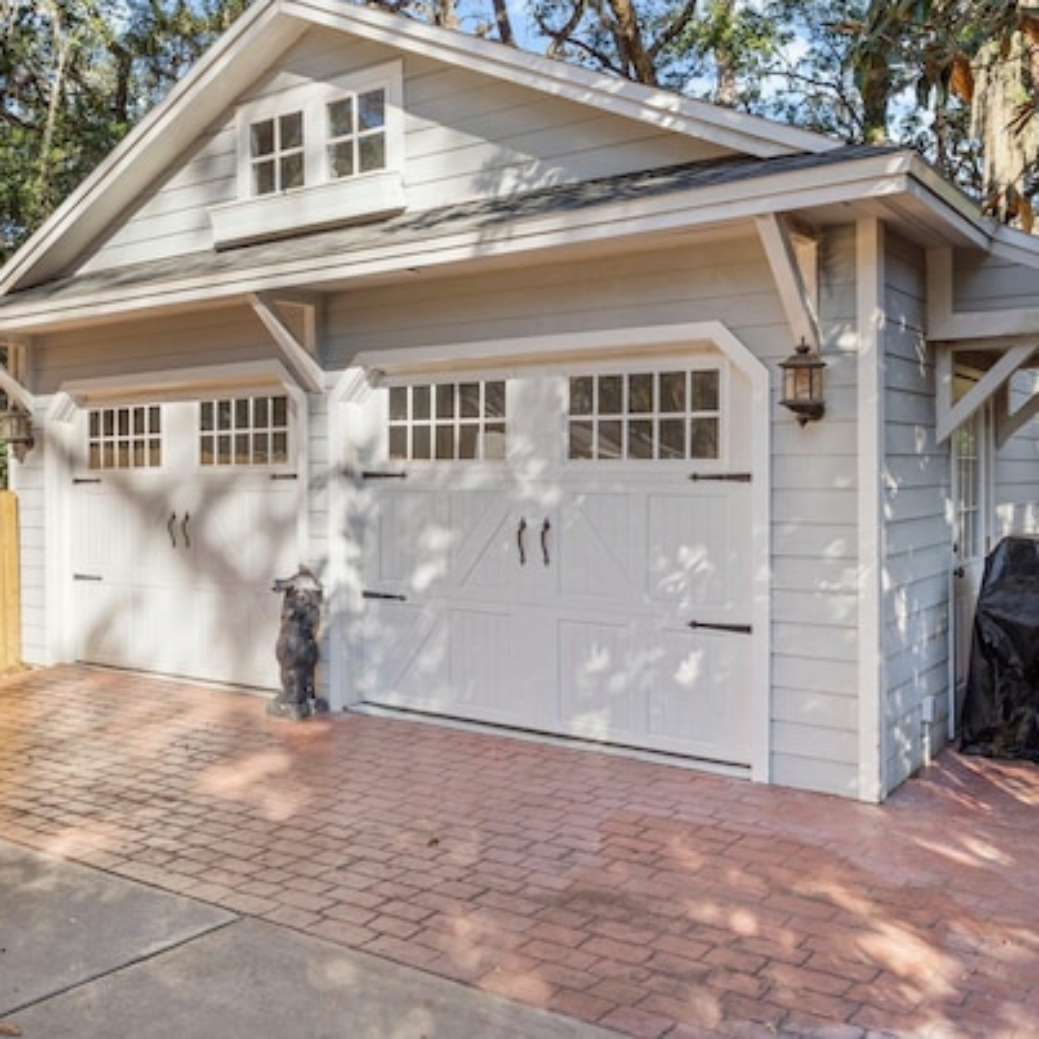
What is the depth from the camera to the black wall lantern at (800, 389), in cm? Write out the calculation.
Edges: (802, 341), (802, 426)
True span across the line of sight ≈ 36.6 cm
Apparent span = 426 − 341 = 85 px
Focal length ≈ 1100 px
Depth = focal length × true span ÷ apparent span = 1100 × 36.6 ÷ 85 = 473.6 cm
